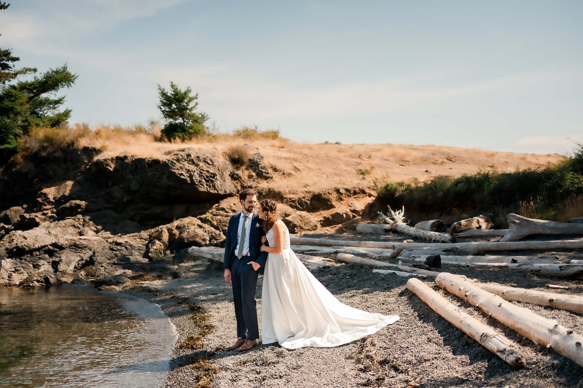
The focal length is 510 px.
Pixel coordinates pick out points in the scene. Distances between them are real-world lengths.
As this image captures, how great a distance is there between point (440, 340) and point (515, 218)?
993 cm

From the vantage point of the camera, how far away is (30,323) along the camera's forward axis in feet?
39.2

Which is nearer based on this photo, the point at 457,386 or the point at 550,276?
the point at 457,386

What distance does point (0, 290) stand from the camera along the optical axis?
57.4ft

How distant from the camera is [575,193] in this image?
18.8 meters

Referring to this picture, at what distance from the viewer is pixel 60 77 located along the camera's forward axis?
3706cm

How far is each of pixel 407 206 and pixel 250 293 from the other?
61.1ft

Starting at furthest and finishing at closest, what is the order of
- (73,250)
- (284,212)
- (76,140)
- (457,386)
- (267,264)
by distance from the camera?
(76,140) > (284,212) > (73,250) > (267,264) > (457,386)

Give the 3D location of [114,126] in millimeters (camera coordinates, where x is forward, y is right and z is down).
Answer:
(36625, -12590, -4832)

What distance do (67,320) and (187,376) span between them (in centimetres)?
634

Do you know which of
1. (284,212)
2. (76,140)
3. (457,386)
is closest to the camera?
(457,386)

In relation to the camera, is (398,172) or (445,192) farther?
(398,172)

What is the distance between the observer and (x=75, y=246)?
21984 mm

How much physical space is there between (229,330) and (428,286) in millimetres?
3717

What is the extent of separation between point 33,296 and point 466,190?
18.0 meters

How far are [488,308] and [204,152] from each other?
889 inches

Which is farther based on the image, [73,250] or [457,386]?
[73,250]

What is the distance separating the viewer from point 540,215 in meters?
18.1

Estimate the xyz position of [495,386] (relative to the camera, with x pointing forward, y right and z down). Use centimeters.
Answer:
(488, 194, 184)

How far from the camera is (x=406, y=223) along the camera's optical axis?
22.6 meters

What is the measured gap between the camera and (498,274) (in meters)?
11.4

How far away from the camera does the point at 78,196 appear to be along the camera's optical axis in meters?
28.6

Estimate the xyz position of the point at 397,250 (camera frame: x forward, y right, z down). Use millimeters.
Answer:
(14430, 2982, 1576)
